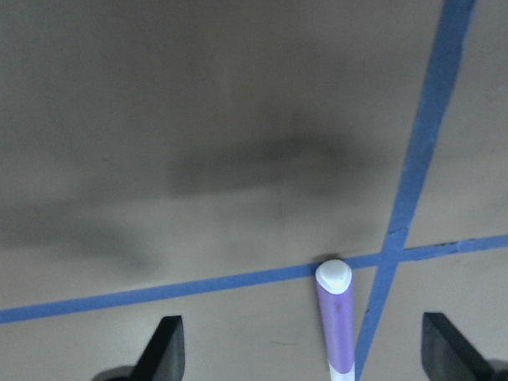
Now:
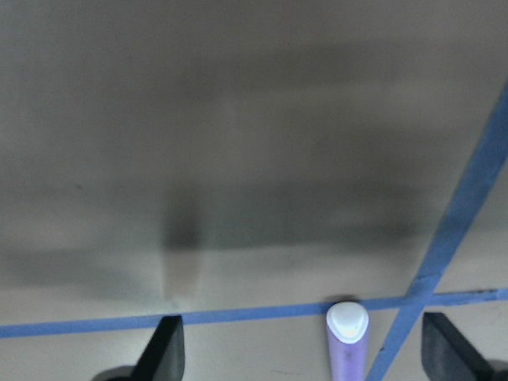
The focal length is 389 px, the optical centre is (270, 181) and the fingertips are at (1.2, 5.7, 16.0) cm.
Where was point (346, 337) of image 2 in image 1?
[334, 289]
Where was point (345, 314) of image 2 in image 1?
[332, 269]
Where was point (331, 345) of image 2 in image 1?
[321, 302]
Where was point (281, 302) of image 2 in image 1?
[275, 265]
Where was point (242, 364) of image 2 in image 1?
[243, 337]
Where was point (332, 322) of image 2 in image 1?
[321, 278]
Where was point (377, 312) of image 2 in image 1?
[359, 271]
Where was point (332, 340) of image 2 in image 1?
[323, 295]
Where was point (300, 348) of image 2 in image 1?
[294, 313]
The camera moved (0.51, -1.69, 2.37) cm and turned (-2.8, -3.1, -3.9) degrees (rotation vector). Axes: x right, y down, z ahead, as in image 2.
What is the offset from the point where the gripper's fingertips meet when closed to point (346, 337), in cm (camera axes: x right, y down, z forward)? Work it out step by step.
Match in image 1: (334, 289)
Lens distortion: small
Without the rotation = (334, 289) rotated by (2.8, 3.1, 3.9) degrees = (348, 275)
Parallax in y = 275 - 337 = -62 px
Pixels from centre = 275 - 181 = 94 px
Depth = (focal length * move down - pixels from centre * move ahead) / parallax = (389 * (-1.69) - 94 * 2.37) / (-62) = (-657.41 - 222.78) / (-62) = -880.19 / (-62) = 14.2 cm
Right of the camera = (x - centre x) * depth / focal length = (346 - 270) * 14.2 / 389 = 2.8 cm
Down from the camera = (y - centre y) * depth / focal length = (337 - 181) * 14.2 / 389 = 5.7 cm
Offset = (right, down, depth) - fingertips = (2.8, 5.7, 14.2) - (1.2, 5.7, 16.0) = (1.6, 0.0, -1.8) cm
Would closing now pinch that exact spot? yes
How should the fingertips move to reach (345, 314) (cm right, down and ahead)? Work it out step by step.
Match in image 1: (332, 269)
Lens distortion: small
Without the rotation = (332, 269) rotated by (2.8, 3.1, 3.9) degrees = (348, 255)
Parallax in y = 255 - 314 = -59 px
Pixels from centre = 255 - 181 = 74 px
Depth = (focal length * move down - pixels from centre * move ahead) / parallax = (389 * (-1.69) - 74 * 2.37) / (-59) = (-657.41 - 175.38) / (-59) = -832.79 / (-59) = 14.1 cm
Right of the camera = (x - centre x) * depth / focal length = (345 - 270) * 14.1 / 389 = 2.7 cm
Down from the camera = (y - centre y) * depth / focal length = (314 - 181) * 14.1 / 389 = 4.8 cm
Offset = (right, down, depth) - fingertips = (2.7, 4.8, 14.1) - (1.2, 5.7, 16.0) = (1.5, -0.9, -1.9) cm
Would closing now pinch that exact spot? maybe
